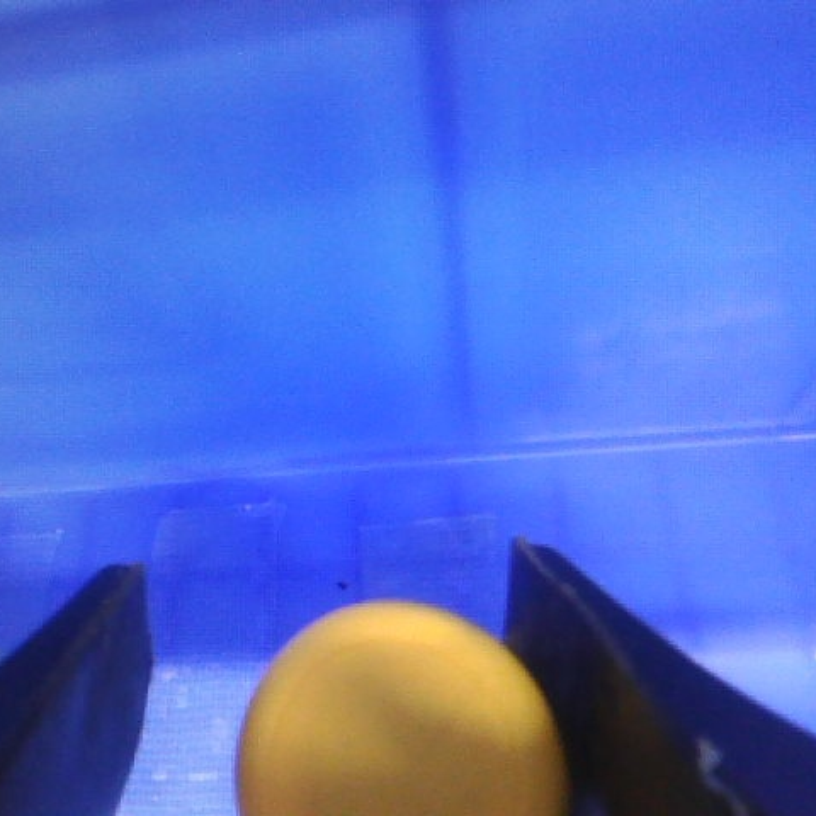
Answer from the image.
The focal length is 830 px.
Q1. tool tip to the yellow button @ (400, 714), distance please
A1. My estimate: 21 millimetres.

